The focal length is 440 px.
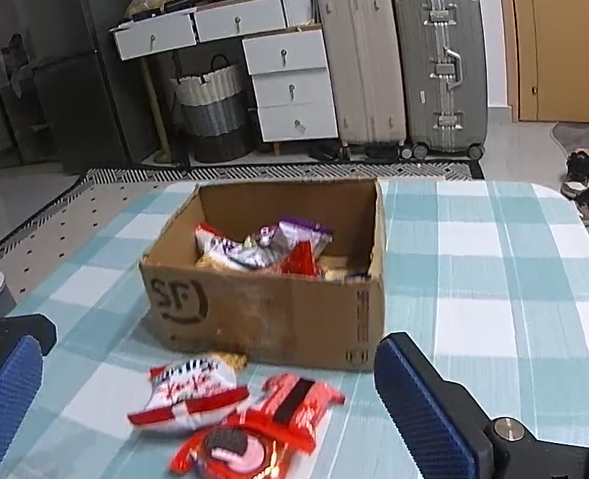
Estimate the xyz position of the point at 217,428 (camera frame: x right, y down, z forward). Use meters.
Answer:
(-0.050, 0.134, 0.289)

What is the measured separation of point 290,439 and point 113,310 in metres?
0.288

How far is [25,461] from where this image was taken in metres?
0.290

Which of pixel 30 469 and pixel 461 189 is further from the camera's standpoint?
pixel 461 189

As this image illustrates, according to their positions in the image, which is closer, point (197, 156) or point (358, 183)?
point (358, 183)

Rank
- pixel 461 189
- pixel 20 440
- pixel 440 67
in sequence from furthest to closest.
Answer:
1. pixel 440 67
2. pixel 461 189
3. pixel 20 440

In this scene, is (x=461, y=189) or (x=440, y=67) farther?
(x=440, y=67)

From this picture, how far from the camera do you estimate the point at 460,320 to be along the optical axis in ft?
1.296

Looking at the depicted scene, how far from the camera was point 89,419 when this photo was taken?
1.100ft

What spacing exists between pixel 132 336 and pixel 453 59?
5.246ft

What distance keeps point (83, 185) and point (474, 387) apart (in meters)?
2.204

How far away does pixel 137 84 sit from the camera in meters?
2.122

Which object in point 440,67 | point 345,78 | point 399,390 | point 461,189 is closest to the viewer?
point 399,390

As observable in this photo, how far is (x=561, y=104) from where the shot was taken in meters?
1.995

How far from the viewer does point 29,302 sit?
19.57 inches

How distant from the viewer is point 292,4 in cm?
164.2

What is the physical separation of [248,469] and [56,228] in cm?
177.3

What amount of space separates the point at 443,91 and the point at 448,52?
0.517 feet

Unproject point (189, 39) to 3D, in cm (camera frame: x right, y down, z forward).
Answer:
(-43.1, -86.9, 174.1)

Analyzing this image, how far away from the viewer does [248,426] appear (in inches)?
11.22

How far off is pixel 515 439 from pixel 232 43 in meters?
2.449

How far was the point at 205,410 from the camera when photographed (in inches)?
11.50

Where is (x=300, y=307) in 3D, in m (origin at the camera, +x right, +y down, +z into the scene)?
(0.005, 0.051, 0.333)
